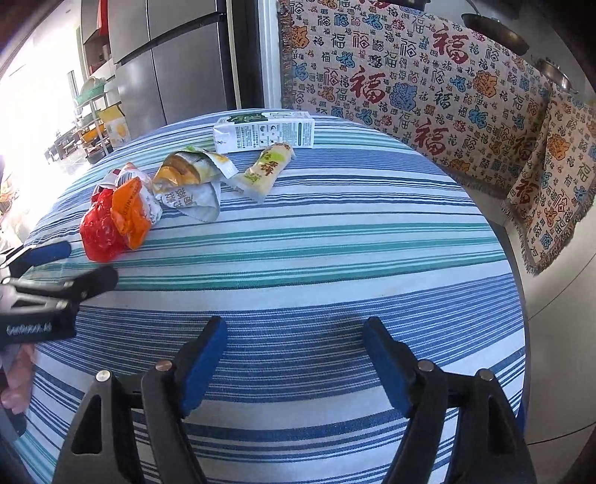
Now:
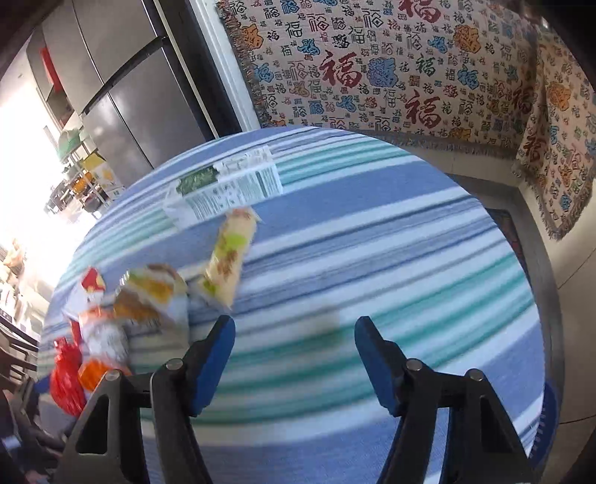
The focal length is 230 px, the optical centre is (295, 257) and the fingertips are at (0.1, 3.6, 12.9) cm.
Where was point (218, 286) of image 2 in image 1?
[259, 177]
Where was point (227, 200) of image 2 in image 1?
[269, 138]
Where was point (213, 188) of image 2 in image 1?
[262, 124]
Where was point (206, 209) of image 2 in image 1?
[249, 141]
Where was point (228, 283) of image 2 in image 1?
[268, 178]
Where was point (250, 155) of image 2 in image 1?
[294, 114]
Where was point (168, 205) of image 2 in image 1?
[218, 128]
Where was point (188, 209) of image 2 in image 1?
[233, 137]
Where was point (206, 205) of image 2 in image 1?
[250, 138]
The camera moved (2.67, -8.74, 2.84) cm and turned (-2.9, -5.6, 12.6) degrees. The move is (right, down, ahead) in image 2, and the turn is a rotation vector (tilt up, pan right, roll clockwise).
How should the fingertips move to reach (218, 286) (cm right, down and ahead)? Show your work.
In image 1: (259, 177)
Lens distortion: small
With the camera's turn undone = (259, 177) rotated by (2.9, 5.6, -12.6) degrees = (263, 172)
Parallax in y = 172 - 286 = -114 px
Pixels from centre = 172 - 257 = -85 px
Depth = (focal length * move down - pixels from centre * move ahead) / parallax = (230 * (-8.74) - (-85) * 2.84) / (-114) = (-2010.2 - (-241.4)) / (-114) = -1768.8 / (-114) = 15.5 cm
Right of the camera: about -5.5 cm
Down from the camera: about 2.0 cm
Offset = (right, down, depth) - fingertips = (-5.5, 2.0, 15.5) - (0.1, 3.6, 12.9) = (-5.6, -1.6, 2.6) cm
Between the fingers? no
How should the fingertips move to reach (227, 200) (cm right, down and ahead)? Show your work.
In image 1: (269, 138)
Lens distortion: too large to triangulate
Depth by eye: about 20.8 cm
Right of the camera: about -6.5 cm
Down from the camera: about -5.5 cm
Offset = (right, down, depth) - fingertips = (-6.5, -5.5, 20.8) - (0.1, 3.6, 12.9) = (-6.6, -9.1, 7.9) cm
Between the fingers? no
